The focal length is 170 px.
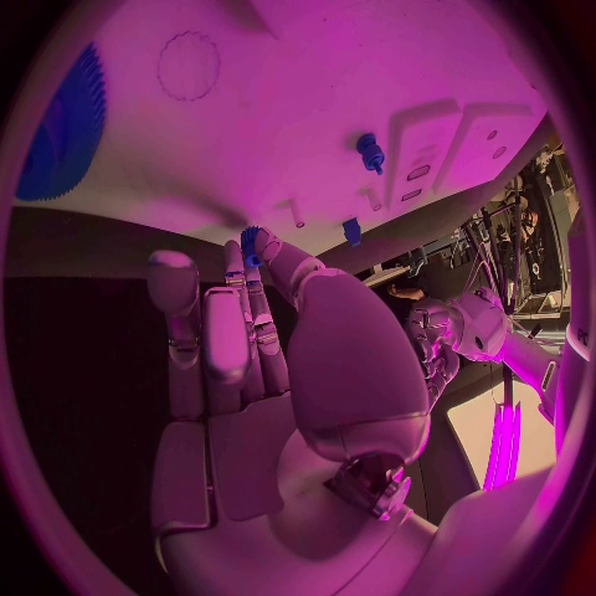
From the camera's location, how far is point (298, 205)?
0.406 ft

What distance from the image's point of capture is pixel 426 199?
0.529 feet

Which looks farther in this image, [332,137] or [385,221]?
[385,221]

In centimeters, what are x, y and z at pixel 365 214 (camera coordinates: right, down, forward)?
(8.6, -7.9, 17.9)

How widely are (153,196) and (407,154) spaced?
0.553ft

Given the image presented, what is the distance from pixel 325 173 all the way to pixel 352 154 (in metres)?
0.021

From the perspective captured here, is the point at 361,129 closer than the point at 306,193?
Yes

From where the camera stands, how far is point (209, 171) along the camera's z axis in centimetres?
7.6

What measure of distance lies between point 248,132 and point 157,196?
6.2cm

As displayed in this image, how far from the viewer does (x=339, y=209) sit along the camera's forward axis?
0.157 meters

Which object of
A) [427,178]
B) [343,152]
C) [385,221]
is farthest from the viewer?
[385,221]

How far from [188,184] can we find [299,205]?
0.088m

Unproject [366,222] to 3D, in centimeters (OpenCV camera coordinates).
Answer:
(9.8, -8.0, 20.4)

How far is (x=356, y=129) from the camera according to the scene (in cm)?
7.4

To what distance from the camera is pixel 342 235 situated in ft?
0.727

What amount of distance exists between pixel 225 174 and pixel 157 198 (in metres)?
0.044

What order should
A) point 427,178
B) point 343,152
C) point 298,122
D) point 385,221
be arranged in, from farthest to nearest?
1. point 385,221
2. point 427,178
3. point 343,152
4. point 298,122

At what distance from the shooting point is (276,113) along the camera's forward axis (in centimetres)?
5.9

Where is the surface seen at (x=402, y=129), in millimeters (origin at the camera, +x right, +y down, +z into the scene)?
(66, -81, 68)

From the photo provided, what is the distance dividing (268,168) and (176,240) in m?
0.095

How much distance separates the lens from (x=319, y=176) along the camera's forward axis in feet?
0.354

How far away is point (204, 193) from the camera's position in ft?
0.289

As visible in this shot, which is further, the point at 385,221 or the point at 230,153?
the point at 385,221
